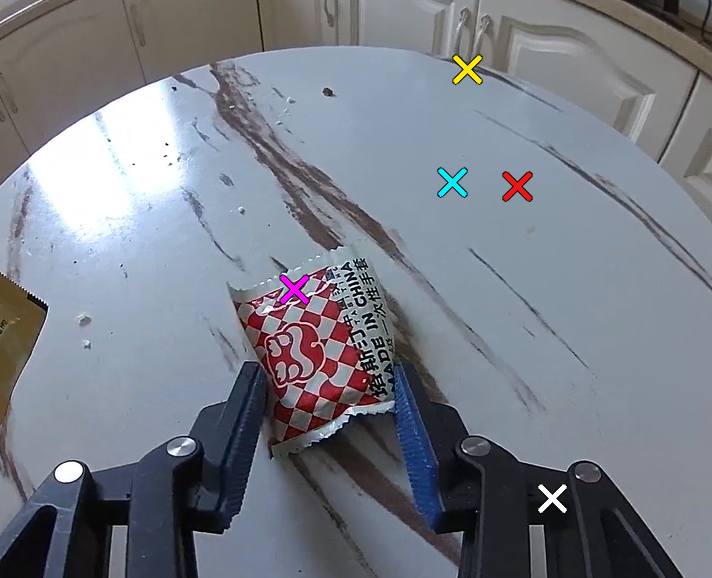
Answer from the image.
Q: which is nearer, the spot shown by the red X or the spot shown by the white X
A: spot shown by the white X
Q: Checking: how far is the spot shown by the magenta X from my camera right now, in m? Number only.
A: 0.14
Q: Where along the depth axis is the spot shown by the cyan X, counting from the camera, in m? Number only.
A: 0.20
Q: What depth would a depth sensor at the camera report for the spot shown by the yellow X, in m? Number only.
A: 0.29
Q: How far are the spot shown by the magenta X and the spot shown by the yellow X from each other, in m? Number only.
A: 0.28
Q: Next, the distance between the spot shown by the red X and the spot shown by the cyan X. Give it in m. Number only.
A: 0.04
